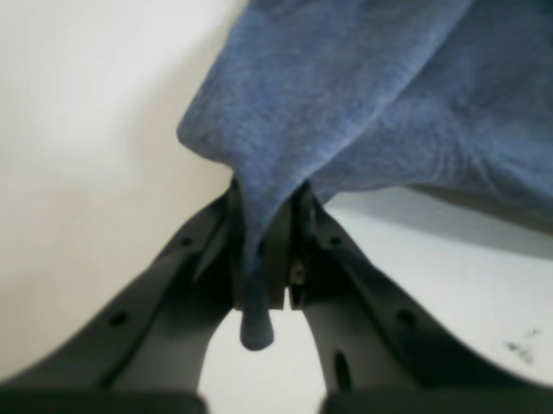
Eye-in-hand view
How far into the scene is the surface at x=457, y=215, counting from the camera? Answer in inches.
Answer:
about 7 in
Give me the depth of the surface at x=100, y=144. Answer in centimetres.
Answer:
about 18 cm
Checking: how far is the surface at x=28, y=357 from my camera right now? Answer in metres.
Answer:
about 0.17 m
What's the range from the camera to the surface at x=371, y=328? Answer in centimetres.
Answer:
about 6 cm
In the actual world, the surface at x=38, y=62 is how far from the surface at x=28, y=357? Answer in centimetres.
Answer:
about 17 cm
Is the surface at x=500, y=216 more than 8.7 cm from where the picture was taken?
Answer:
yes
